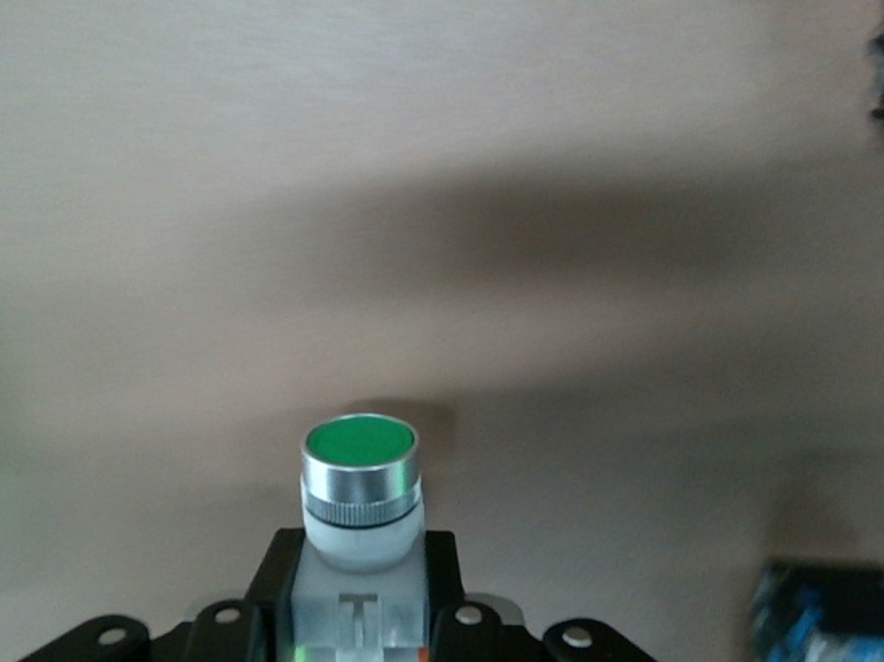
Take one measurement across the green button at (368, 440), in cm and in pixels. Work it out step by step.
Physical span ~ 2.5 cm
Edges: (306, 440), (413, 440)
Span in the image = 413 - 306 = 107 px
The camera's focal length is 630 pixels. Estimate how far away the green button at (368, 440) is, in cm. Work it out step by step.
Distance from the camera = focal length * physical span / span in the image = 630 * 2.5 / 107 = 14.7 cm
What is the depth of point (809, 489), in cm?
16.8
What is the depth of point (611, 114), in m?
0.140
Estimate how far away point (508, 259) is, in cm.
15.4
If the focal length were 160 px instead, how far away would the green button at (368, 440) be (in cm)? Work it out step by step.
Distance from the camera = focal length * physical span / span in the image = 160 * 2.5 / 107 = 3.7 cm
